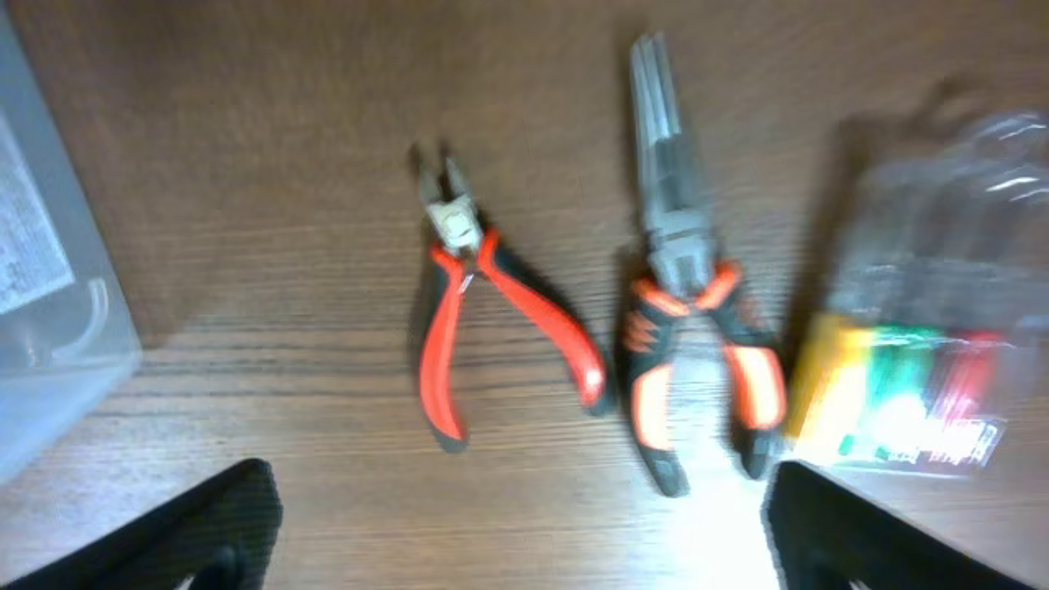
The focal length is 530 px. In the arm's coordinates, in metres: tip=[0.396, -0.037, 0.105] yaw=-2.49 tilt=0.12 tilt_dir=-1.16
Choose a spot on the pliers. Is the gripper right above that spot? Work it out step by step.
Pliers: pixel (467, 251)
Spot straight below the gripper: (513, 307)
Gap right in the image: about -0.016 m
Gap up in the image: about 0.021 m
Image right, in the arm's axes = (cos(yaw), sin(yaw)) = (cos(-2.49), sin(-2.49)) = (-0.795, -0.606)
Image up, in the arm's axes = (-sin(yaw), cos(yaw)) = (0.606, -0.795)
Move = gap right * image right + gap up * image up = -0.016 * (-0.795, -0.606) + 0.021 * (0.606, -0.795) = (0.025, -0.007) m
New position = tip + move = (0.396, -0.037) + (0.025, -0.007) = (0.421, -0.044) m
Length of the move = sqrt(0.025^2 + (-0.007)^2) = 0.026 m
Lined up (within 0.02 m)? 0.026 >= 0.02, so no
